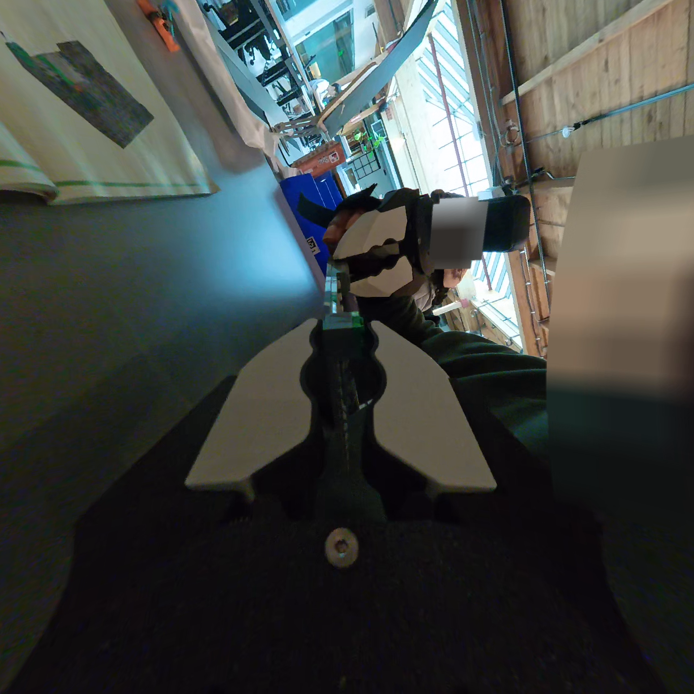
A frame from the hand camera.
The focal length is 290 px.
What's the range from the camera to the build located at <338, 296>, in inches? Roughly 6.4 inches.
Give me the depth of the spot at <449, 436>. Answer in inches. Around 2.9 inches.
I need to know which is nearer the camera, the spot at <66, 492> or the spot at <358, 253>. Should be the spot at <66, 492>.
Which of the two, the spot at <556, 98> or the spot at <598, 572>, is further from the camera? The spot at <556, 98> is farther.
How far does the spot at <227, 387> lie from the point of view of this shot, in inches? Around 3.5 inches.
Let me know the depth of the spot at <215, 1>. Answer in inches. The depth is 140.9 inches.
